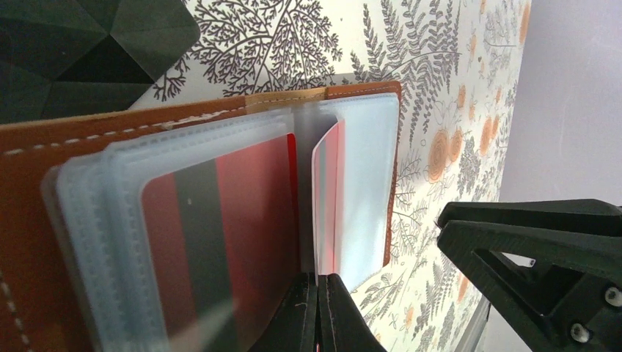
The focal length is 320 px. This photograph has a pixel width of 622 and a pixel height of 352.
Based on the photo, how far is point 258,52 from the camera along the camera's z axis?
0.095 meters

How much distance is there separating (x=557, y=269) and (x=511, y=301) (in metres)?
0.034

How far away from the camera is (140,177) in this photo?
65mm

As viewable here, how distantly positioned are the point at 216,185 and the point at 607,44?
57.8 centimetres

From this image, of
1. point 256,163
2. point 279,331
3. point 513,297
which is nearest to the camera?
point 279,331

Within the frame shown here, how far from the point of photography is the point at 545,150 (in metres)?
0.504

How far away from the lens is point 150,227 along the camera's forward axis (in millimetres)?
68

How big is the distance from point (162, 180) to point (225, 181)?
0.058 feet

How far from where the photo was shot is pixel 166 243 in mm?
72

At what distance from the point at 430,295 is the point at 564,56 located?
0.421m

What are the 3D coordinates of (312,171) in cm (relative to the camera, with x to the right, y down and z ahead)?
(0.0, -0.1, 11.0)

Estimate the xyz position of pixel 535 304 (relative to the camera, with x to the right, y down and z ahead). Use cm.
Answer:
(10.8, 6.3, 15.3)

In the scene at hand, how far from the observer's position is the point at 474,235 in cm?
14.6

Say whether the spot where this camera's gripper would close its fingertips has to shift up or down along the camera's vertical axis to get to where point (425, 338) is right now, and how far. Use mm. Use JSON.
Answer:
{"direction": "down", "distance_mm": 126}

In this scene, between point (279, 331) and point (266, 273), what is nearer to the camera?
point (279, 331)

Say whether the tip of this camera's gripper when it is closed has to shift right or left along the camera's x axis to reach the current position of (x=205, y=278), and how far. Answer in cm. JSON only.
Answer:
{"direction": "left", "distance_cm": 3.0}

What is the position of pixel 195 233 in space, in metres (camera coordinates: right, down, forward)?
(-0.029, 0.014, 0.078)

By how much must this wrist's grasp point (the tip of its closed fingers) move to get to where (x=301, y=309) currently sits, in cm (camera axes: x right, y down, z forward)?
(-0.4, -0.5, -2.5)

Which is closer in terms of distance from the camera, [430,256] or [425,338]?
[430,256]

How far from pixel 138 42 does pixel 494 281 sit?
6.55 inches

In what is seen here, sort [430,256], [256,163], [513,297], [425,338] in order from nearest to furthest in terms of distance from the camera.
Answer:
[256,163] < [513,297] < [430,256] < [425,338]

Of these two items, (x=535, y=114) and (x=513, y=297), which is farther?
(x=535, y=114)

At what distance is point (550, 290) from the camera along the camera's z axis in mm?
156

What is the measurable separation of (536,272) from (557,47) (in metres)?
0.453

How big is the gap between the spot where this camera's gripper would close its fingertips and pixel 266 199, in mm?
32

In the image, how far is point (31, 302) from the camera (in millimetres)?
60

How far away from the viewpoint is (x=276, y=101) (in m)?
0.101
